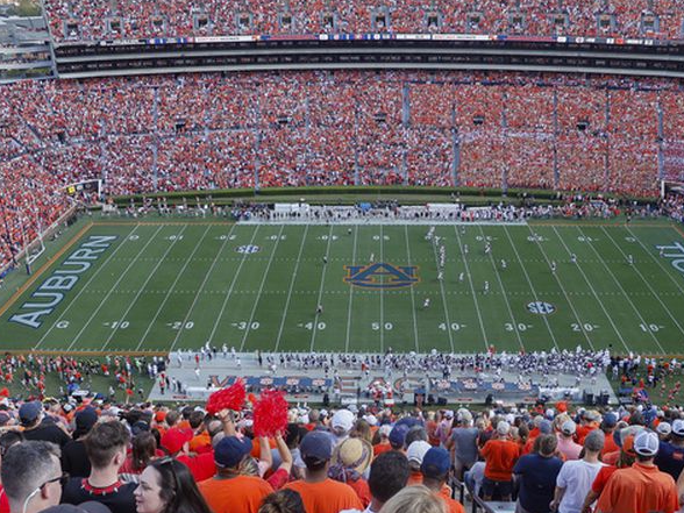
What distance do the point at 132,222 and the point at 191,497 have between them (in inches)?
1543

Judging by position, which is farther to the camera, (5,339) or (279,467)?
(5,339)

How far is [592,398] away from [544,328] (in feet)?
17.5

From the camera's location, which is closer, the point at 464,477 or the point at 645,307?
the point at 464,477

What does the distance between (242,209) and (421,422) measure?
1252 inches

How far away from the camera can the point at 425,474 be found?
496cm

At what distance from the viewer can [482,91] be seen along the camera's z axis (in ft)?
174

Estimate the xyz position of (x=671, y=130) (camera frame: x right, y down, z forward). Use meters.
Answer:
(20.06, -7.55, 48.11)

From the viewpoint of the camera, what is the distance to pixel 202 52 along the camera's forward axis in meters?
55.9

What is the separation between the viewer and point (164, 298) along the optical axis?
106 feet

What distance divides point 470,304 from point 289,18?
32809 mm

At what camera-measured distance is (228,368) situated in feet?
87.5

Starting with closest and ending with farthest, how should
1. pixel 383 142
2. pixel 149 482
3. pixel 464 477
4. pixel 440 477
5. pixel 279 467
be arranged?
pixel 149 482 < pixel 440 477 < pixel 279 467 < pixel 464 477 < pixel 383 142

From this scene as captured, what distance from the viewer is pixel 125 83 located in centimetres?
5441

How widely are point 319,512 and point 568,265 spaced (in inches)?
1265

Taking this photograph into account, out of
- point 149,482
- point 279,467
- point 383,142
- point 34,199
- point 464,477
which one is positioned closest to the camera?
point 149,482

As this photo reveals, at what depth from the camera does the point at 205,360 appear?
27.0 m

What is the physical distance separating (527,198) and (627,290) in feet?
39.6

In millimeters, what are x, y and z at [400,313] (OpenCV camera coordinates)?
(2322, 2269, 30687)

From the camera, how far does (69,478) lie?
5260mm

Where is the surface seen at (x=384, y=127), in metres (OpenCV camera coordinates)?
(2.70, -7.97, 50.04)

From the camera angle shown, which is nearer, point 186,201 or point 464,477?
point 464,477

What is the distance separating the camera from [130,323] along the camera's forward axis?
3018 centimetres
